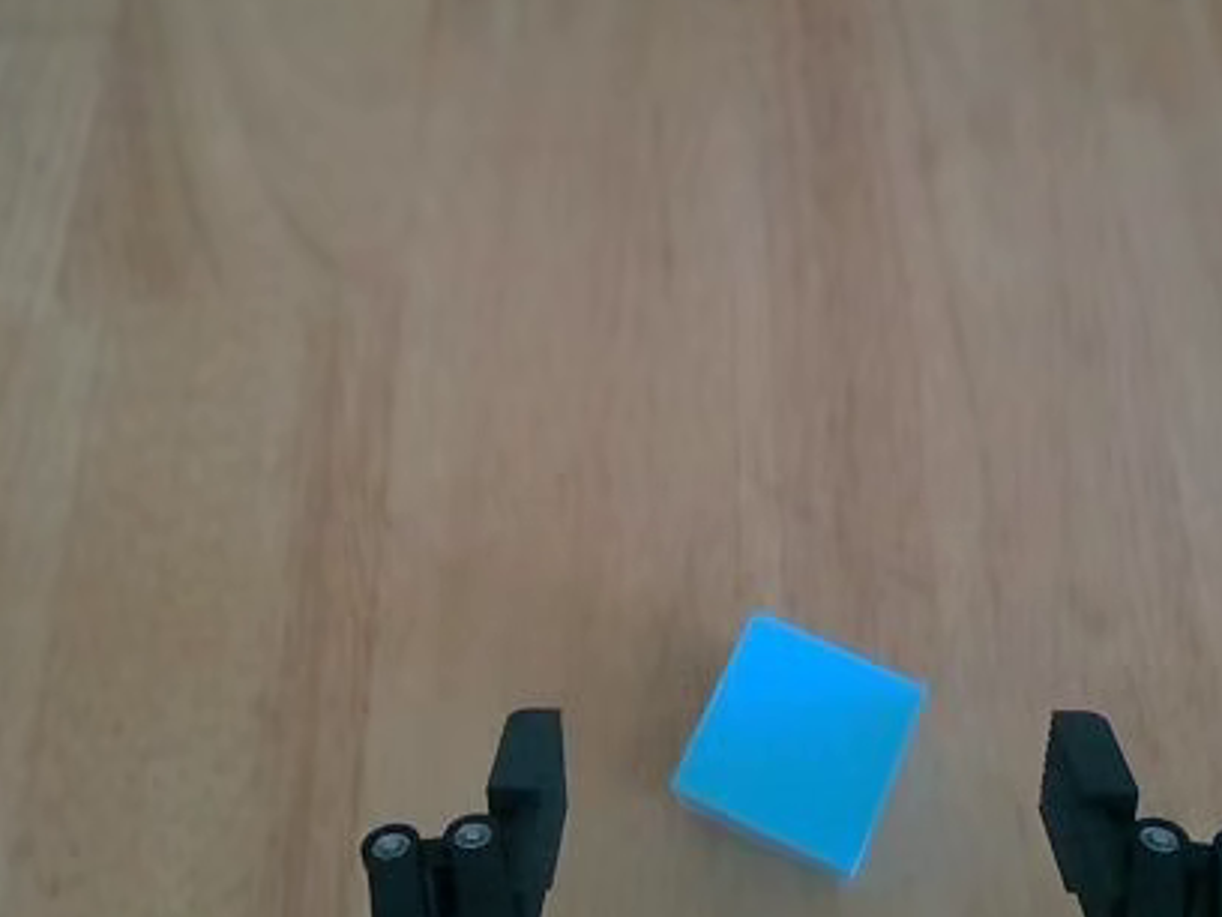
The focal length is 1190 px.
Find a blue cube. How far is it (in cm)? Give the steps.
Position in the image: (804, 732)
Opposite edges: (759, 838), (844, 652)
Span in the image = sqrt((844 - 759)**2 + (838 - 652)**2) = 205 px
Physical span ~ 3.0 cm
Distance from the camera = focal length * physical span / span in the image = 1190 * 3.0 / 205 = 17.4 cm
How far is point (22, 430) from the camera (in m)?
0.237
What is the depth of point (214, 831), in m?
0.206
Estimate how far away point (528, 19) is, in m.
0.273
